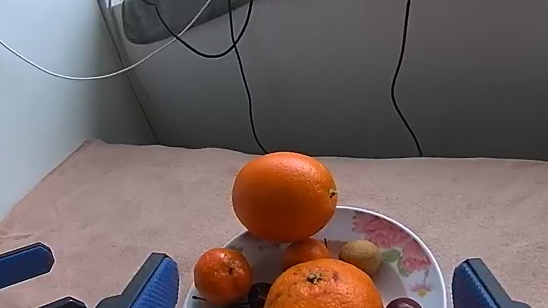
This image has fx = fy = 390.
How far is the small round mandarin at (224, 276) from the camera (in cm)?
26.6
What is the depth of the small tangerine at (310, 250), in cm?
27.7
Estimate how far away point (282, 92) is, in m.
0.549
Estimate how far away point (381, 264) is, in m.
0.269
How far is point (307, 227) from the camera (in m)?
0.260
